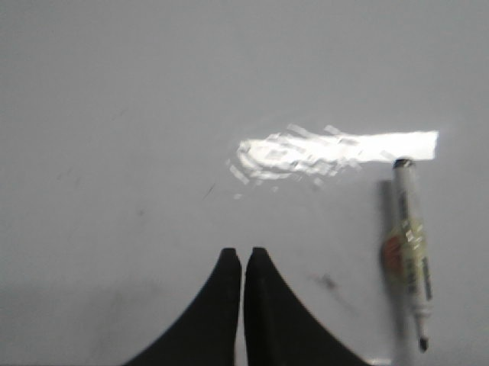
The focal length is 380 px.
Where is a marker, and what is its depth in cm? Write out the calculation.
Location: (411, 230)
Edge pixels: (402, 159), (425, 350)
Size in the image = √((425 - 402)² + (350 - 159)²) = 192 px
Actual size ≈ 13.1 cm
Depth = focal length · actual size / size in the image = 380 · 13.1 / 192 = 25.9 cm
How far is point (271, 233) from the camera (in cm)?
27.8
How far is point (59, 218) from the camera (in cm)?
27.1
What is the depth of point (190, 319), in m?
0.074
